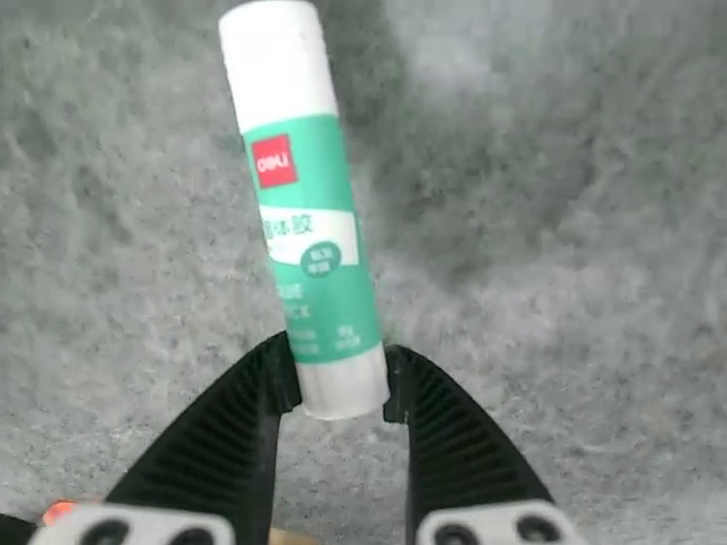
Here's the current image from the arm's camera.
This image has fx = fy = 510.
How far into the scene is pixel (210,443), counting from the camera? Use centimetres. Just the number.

8.9

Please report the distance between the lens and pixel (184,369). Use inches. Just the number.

6.9

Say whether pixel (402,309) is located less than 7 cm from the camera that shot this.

no

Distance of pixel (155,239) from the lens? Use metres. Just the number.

0.150

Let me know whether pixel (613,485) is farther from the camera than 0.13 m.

yes

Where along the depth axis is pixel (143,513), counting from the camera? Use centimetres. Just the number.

7.1

